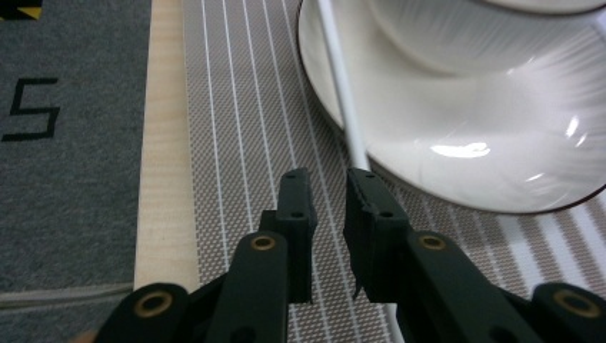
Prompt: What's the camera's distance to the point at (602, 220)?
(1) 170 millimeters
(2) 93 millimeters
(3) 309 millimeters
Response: (1) 170 millimeters

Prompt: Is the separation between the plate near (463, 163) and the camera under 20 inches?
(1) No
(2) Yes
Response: (2) Yes

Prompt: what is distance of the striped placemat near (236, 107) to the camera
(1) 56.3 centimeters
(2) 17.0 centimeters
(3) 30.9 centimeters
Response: (2) 17.0 centimeters

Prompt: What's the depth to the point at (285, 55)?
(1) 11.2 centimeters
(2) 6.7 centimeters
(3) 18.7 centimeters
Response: (3) 18.7 centimeters

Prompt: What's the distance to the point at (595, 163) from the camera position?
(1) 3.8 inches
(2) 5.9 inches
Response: (2) 5.9 inches

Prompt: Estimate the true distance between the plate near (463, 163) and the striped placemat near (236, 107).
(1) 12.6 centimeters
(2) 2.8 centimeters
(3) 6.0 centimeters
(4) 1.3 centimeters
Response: (1) 12.6 centimeters

